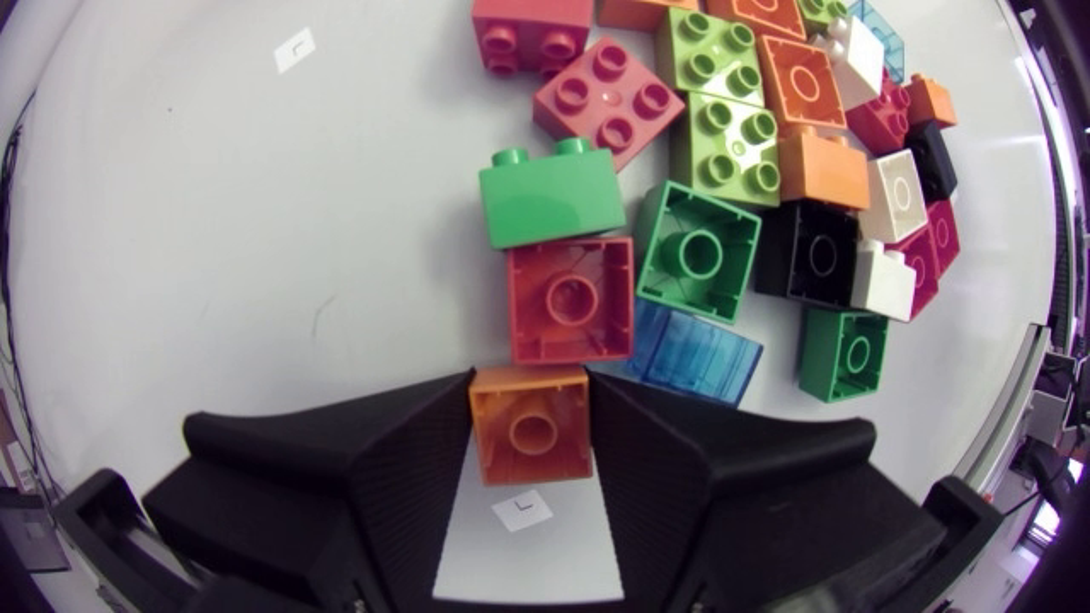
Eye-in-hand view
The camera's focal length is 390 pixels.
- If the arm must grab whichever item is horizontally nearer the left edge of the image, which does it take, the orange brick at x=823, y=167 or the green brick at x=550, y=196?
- the green brick
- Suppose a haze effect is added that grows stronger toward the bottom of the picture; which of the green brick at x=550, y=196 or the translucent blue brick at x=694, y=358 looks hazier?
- the translucent blue brick
